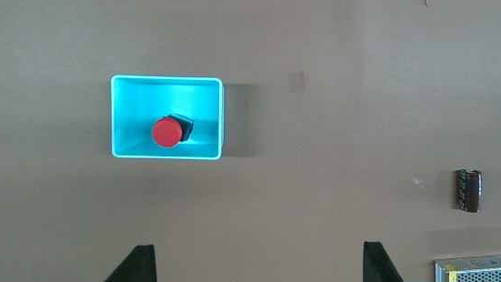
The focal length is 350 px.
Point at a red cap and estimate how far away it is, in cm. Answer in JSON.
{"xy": [166, 130], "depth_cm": 45.3}
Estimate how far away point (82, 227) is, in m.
0.54
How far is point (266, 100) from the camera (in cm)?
53.7
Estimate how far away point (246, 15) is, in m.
0.53
